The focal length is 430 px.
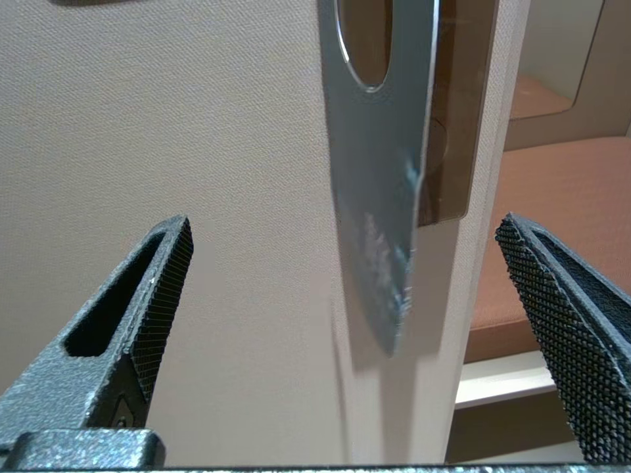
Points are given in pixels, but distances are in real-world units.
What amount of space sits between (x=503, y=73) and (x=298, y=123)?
10.7cm

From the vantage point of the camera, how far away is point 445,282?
1.015 ft

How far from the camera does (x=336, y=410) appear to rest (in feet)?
1.285

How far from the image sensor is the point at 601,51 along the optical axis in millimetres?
839

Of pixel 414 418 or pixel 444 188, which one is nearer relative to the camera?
pixel 444 188

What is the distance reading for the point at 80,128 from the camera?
20.0 cm

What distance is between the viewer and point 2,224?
0.724ft

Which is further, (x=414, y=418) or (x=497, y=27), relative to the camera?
(x=414, y=418)

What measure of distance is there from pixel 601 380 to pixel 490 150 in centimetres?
19.3

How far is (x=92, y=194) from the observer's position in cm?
22.0

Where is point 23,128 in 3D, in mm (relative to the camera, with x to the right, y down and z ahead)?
(-135, -50, 195)

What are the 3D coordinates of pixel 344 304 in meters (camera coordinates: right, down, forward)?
(0.021, 0.049, 0.305)

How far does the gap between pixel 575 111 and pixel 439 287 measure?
0.819 metres

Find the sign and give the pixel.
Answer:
(378, 198)

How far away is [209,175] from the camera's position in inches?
8.90

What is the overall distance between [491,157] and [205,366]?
9.61 inches

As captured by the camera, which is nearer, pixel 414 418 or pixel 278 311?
pixel 278 311

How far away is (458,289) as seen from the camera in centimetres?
31.7
